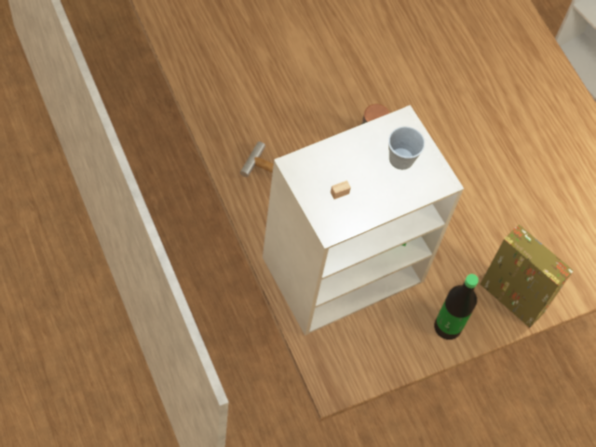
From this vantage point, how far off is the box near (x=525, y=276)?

9.5 feet from the camera.

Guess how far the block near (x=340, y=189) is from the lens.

Somewhere near 8.4 feet.

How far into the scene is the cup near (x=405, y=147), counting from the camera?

About 8.7 feet.

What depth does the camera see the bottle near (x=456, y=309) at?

I'd estimate 9.4 feet.

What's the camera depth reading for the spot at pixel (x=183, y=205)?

I'd estimate 12.9 feet.

